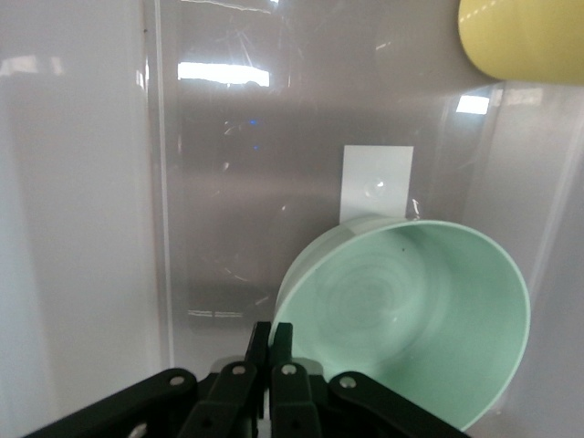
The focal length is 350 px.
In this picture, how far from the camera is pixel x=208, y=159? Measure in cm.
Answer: 16.8 centimetres.
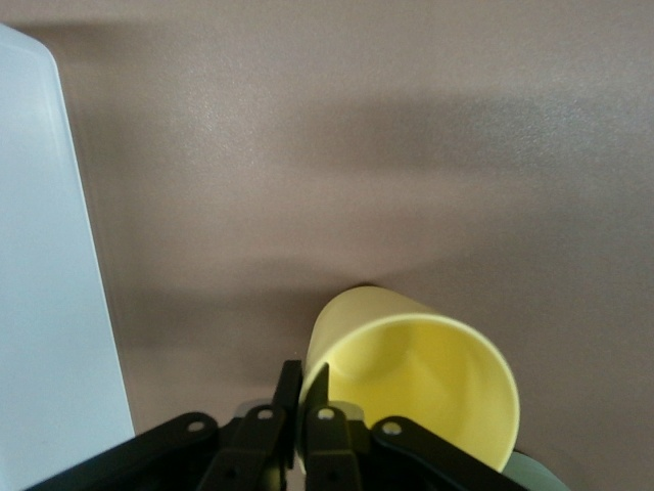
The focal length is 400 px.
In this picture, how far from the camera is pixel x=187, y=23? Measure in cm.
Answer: 17.1 centimetres.
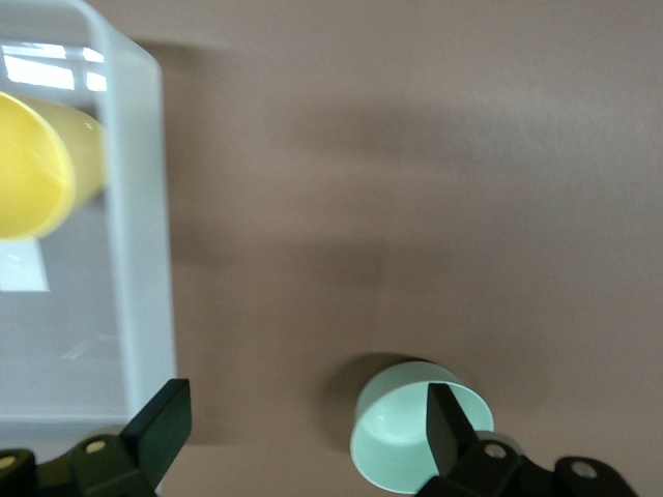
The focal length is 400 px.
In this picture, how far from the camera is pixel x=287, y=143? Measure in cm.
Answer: 28.5 centimetres.
